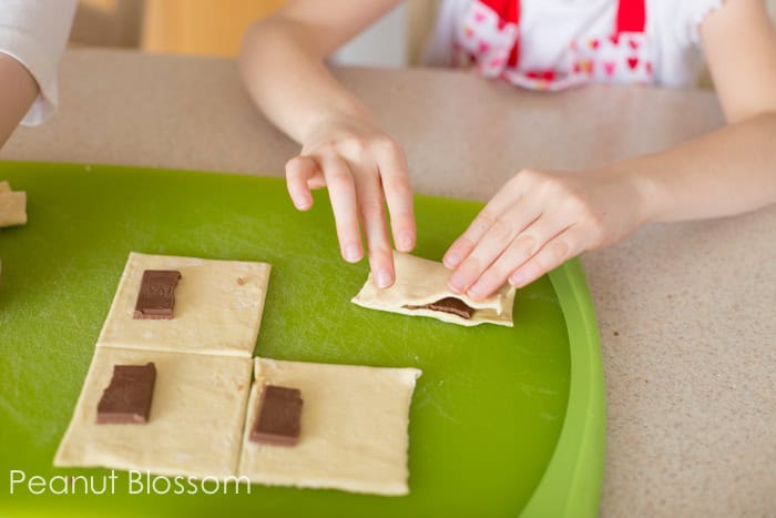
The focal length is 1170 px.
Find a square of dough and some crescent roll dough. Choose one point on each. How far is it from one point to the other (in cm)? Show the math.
Square of dough: at (174, 416), depth ≈ 62.8 cm
Crescent roll dough: at (431, 291), depth ≈ 70.3 cm
Difference across the image ≈ 15.6 cm
Depth difference = 70.3 - 62.8 = 7.5 cm
Distance = √(difference across the image² + depth difference²) = √(15.6² + 7.5²) = 17.3 cm
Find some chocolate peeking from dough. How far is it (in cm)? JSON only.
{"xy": [448, 307], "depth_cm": 69.9}
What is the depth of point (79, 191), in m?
0.777
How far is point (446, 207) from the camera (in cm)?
78.8
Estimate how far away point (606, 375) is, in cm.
68.4
